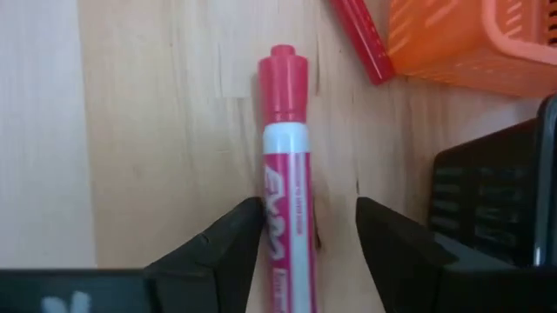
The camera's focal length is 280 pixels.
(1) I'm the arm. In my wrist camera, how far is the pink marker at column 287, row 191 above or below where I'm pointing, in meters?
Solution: up by 0.017 m
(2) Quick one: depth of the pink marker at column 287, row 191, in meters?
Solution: 0.084 m
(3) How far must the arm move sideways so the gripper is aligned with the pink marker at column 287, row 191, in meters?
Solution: left by 0.008 m
